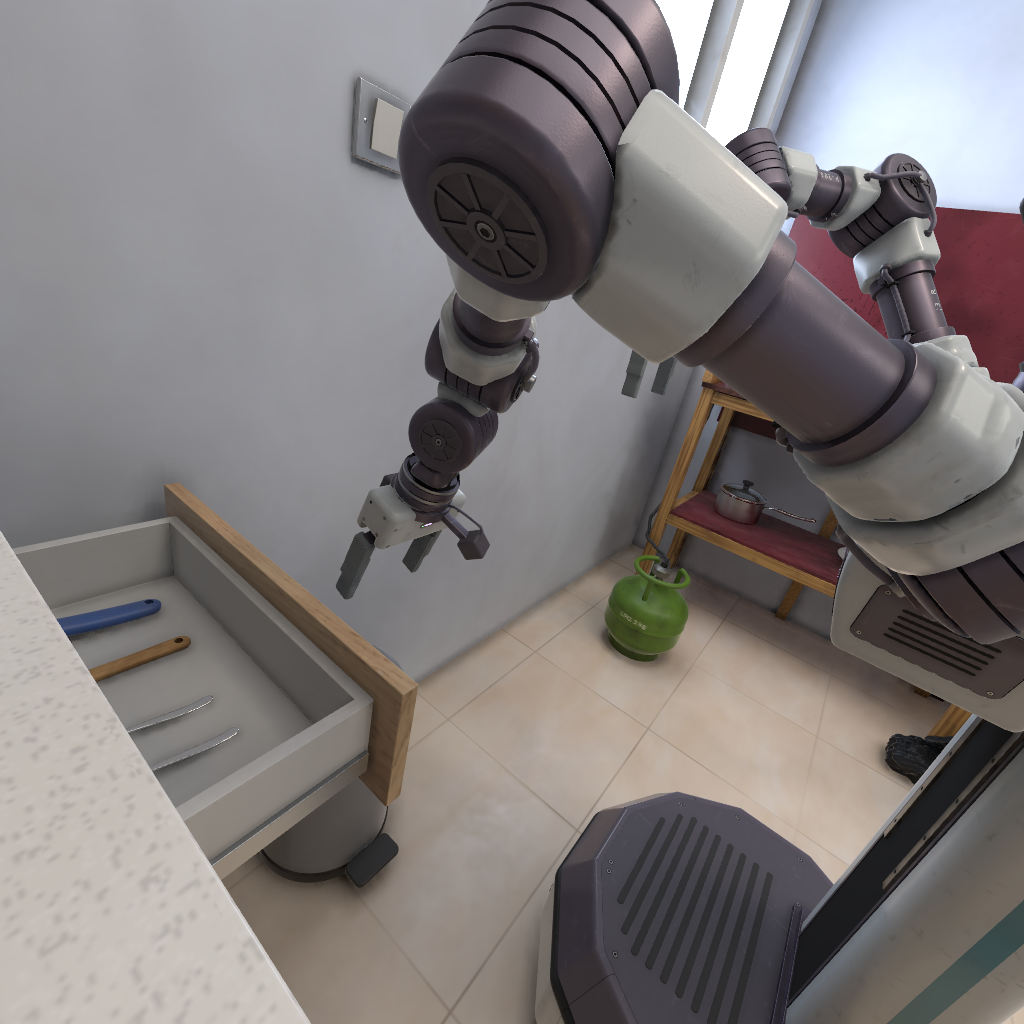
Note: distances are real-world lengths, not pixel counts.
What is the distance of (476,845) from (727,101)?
213.5 centimetres

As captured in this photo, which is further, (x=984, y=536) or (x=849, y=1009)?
(x=849, y=1009)

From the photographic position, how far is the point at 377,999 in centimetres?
77.6

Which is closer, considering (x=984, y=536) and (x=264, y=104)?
(x=984, y=536)

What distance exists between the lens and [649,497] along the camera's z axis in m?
2.364

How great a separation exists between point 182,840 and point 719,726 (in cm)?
161.1

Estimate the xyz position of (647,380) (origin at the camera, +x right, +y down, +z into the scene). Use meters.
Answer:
(0.488, -0.473, 1.777)

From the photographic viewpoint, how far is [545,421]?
1.338m

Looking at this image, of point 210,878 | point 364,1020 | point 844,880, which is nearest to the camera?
point 210,878

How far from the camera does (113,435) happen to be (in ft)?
1.905

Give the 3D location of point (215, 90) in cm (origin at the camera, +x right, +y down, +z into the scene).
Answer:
(-31.6, -44.9, 52.6)

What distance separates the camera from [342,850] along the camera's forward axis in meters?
0.888

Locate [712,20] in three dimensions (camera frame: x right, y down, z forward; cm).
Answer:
(51.0, -124.9, 125.5)

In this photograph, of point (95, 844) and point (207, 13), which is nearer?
point (95, 844)

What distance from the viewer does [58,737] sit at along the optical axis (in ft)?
0.440

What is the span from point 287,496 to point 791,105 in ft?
7.038

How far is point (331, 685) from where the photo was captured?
44.3 centimetres

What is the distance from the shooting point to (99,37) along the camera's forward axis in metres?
0.448

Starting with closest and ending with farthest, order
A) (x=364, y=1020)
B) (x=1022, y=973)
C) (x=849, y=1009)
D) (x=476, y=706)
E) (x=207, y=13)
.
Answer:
1. (x=1022, y=973)
2. (x=207, y=13)
3. (x=849, y=1009)
4. (x=364, y=1020)
5. (x=476, y=706)

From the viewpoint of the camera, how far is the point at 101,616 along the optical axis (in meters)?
0.525

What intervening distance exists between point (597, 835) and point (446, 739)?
0.485 meters

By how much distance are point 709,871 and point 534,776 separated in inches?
18.33

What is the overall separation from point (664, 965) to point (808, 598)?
172.1 centimetres
